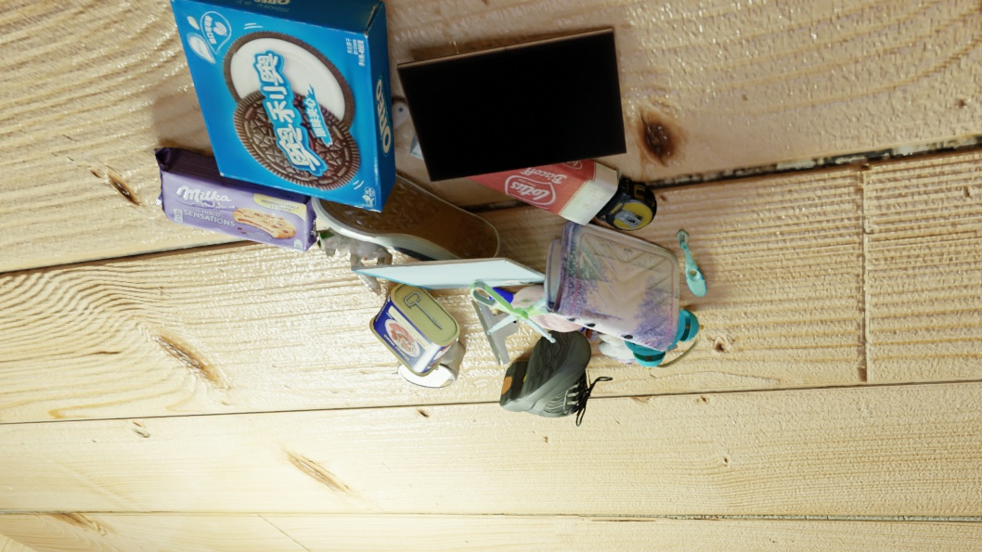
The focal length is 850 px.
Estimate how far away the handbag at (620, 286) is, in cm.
102.1
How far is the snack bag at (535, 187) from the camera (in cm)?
93.2
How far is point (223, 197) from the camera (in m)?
1.007
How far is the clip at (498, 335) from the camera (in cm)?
119.4
